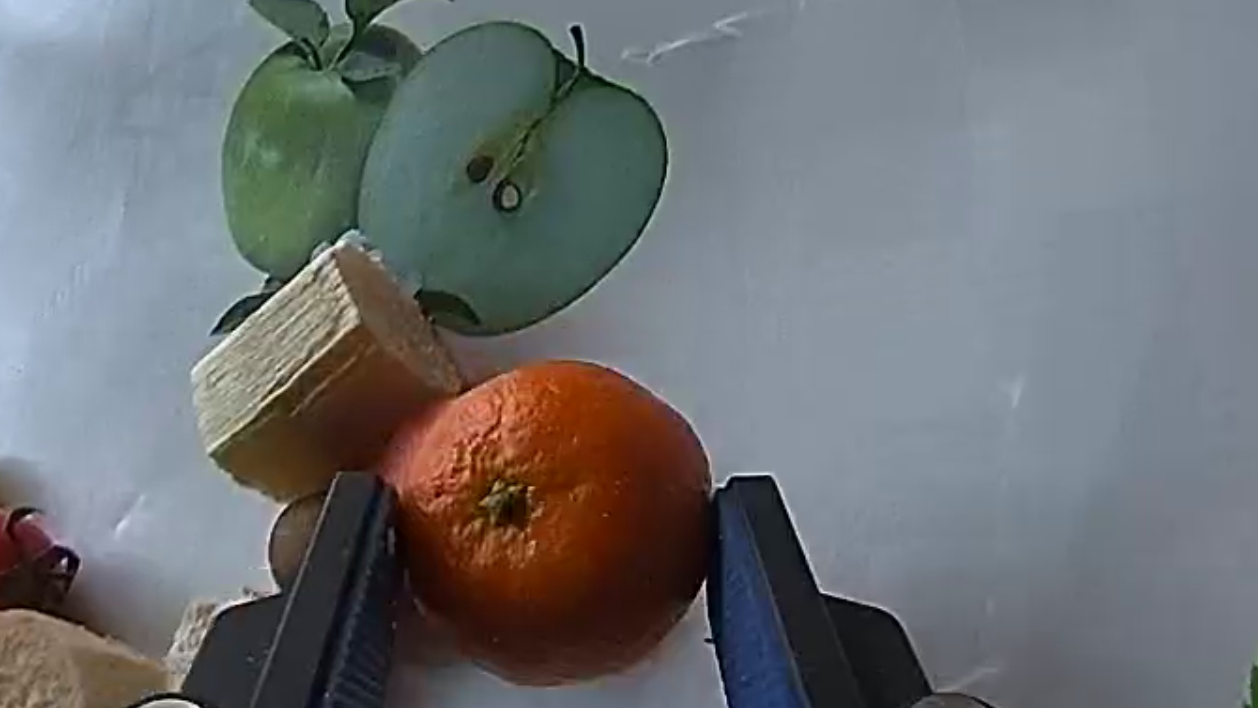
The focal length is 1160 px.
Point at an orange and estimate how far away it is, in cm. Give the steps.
Location: (552, 513)
Opposite edges: (509, 372), (609, 672)
Size in the image = √((609 - 509)² + (672 - 372)²) = 316 px
True size ≈ 3.4 cm
Distance from the camera = focal length × true size / size in the image = 1160 × 3.4 / 316 = 12.5 cm
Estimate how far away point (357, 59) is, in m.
0.229
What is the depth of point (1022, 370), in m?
0.156
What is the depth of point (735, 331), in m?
0.179
